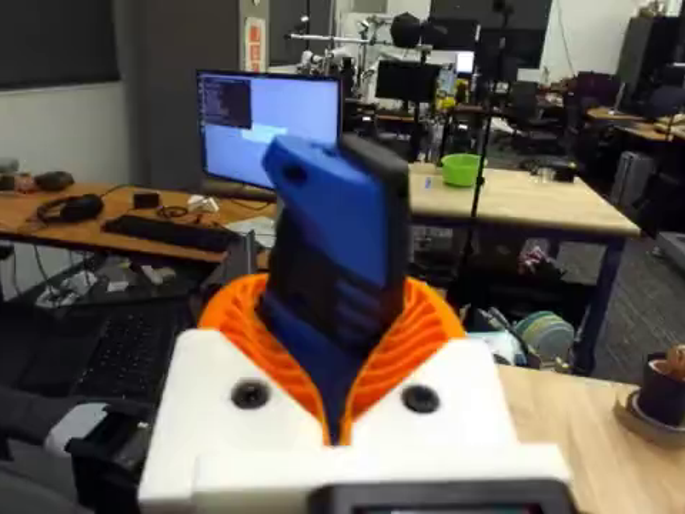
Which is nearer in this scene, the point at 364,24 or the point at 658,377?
the point at 658,377

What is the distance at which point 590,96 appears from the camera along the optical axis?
5.843 meters

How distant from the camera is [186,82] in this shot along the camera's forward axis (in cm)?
278.5

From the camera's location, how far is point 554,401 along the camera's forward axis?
0.850 m

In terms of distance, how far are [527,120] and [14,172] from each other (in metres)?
5.739

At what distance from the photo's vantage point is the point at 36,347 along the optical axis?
840 millimetres

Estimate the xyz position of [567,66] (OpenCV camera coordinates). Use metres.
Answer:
(2.573, -2.194, 6.095)

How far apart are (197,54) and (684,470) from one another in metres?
2.714

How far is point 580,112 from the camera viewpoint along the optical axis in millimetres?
5751

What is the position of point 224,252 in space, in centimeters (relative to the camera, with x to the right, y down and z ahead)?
(-32.8, -1.4, 143.8)

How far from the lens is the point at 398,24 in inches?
207.32

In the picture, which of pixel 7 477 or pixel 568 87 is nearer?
pixel 7 477

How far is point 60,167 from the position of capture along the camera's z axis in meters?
2.445

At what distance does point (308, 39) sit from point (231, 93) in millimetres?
3452

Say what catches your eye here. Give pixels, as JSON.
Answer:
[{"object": "screwdriver", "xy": [333, 271]}]

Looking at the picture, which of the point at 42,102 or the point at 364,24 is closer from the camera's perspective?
the point at 42,102

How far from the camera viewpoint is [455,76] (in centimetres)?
541.1

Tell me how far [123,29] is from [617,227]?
2.565m
